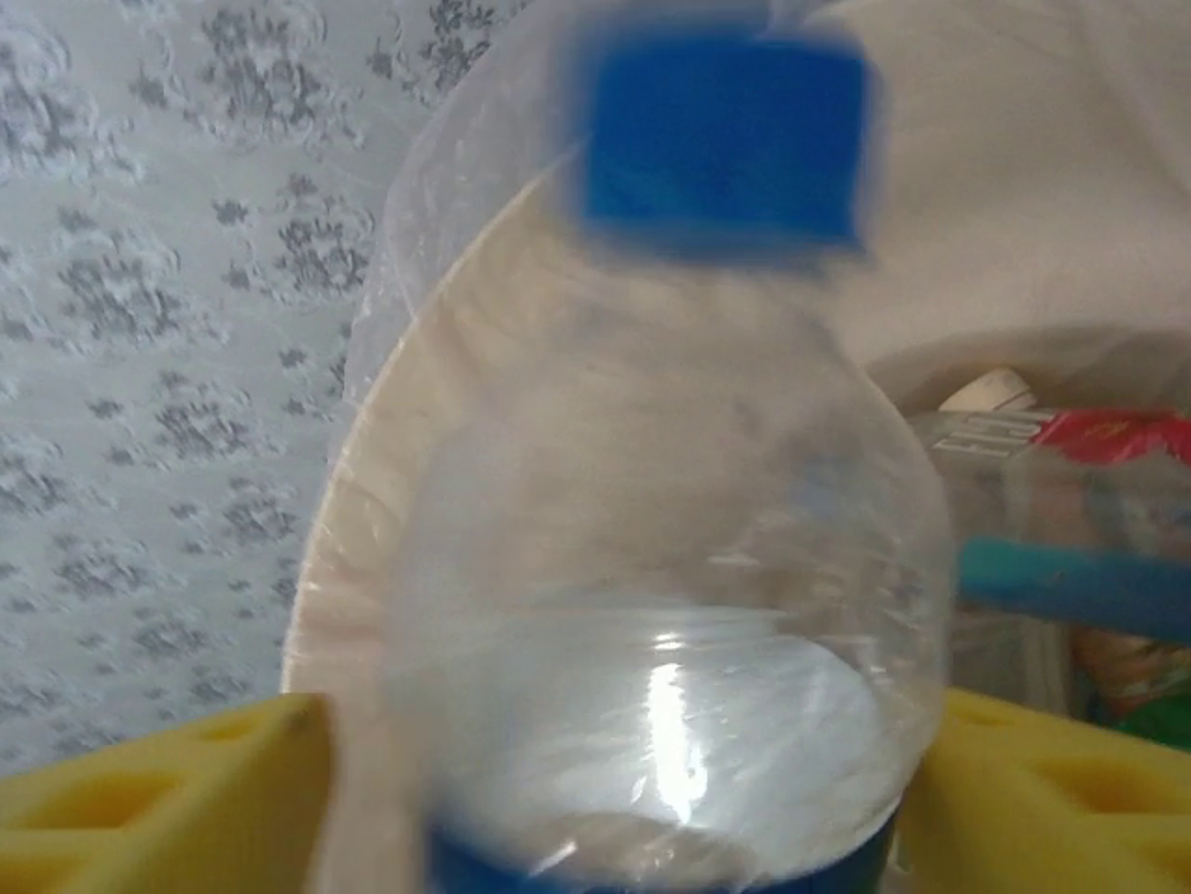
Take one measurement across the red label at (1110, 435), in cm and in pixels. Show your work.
Physical size ≈ 1.7 cm
Edges: (1110, 410), (1110, 462)
Apparent size = 462 - 410 = 52 px
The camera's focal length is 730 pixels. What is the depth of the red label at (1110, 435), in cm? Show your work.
Distance from the camera = focal length · physical size / apparent size = 730 · 1.7 / 52 = 23.9 cm
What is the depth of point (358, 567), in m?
0.196
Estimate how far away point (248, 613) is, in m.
0.501
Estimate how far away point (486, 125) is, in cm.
16.0
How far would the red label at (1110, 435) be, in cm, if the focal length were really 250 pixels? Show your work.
Distance from the camera = focal length · physical size / apparent size = 250 · 1.7 / 52 = 8.2 cm
